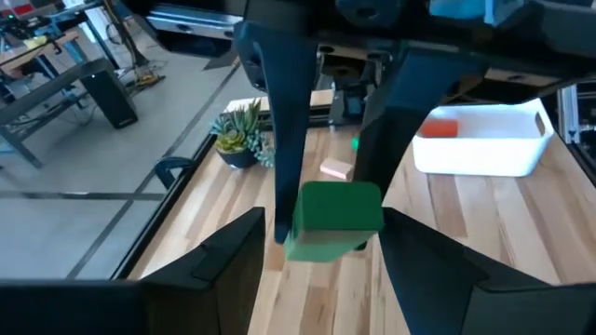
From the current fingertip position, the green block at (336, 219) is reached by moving 1 mm right, 12 mm up and 19 mm back.
